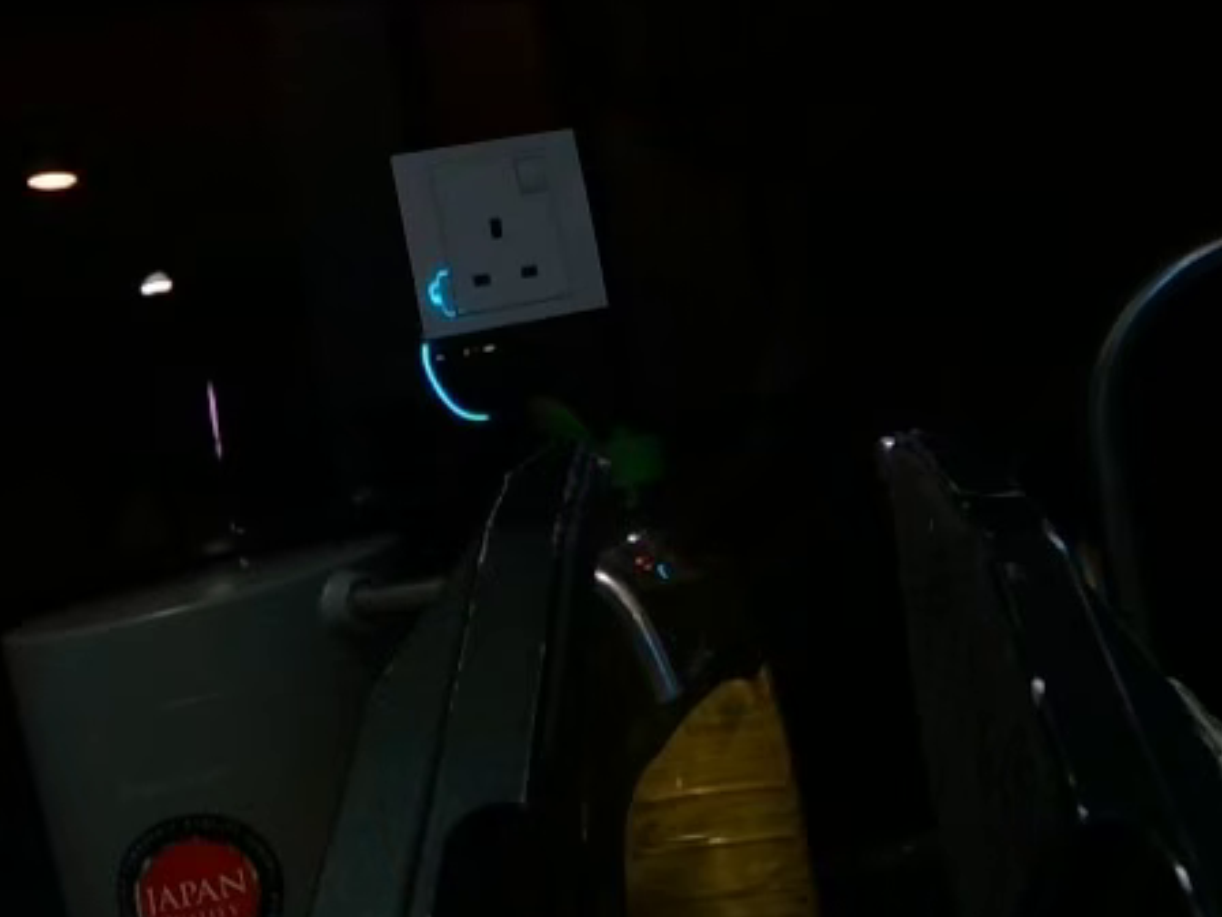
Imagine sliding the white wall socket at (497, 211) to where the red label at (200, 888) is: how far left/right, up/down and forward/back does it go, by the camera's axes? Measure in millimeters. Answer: left: 66 mm, down: 219 mm and back: 174 mm
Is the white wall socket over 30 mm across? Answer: yes
